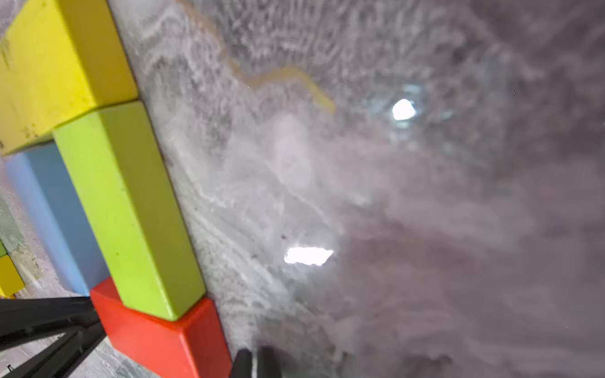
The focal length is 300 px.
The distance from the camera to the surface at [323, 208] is 7 cm.
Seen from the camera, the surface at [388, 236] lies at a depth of 6 cm.
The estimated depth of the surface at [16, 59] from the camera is 8 cm.
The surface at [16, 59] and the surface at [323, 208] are 10 cm apart.
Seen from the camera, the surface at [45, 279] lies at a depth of 19 cm.
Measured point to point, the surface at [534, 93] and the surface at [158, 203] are 8 cm apart.
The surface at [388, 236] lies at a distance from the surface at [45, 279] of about 24 cm.
